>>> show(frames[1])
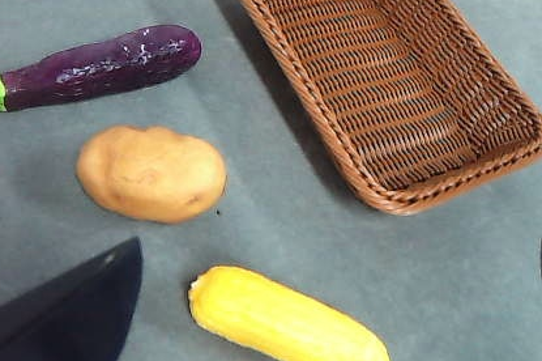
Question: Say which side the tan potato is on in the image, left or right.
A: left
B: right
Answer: A

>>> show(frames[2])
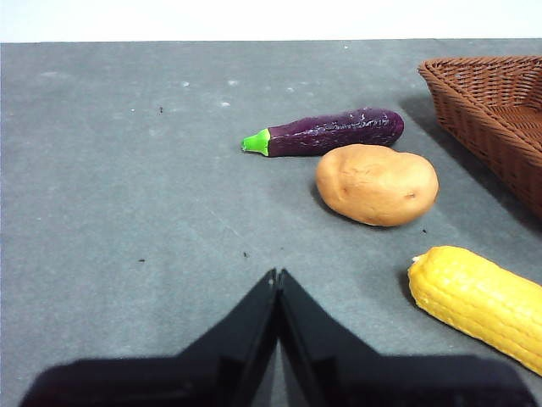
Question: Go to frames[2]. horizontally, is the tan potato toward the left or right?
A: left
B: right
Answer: B

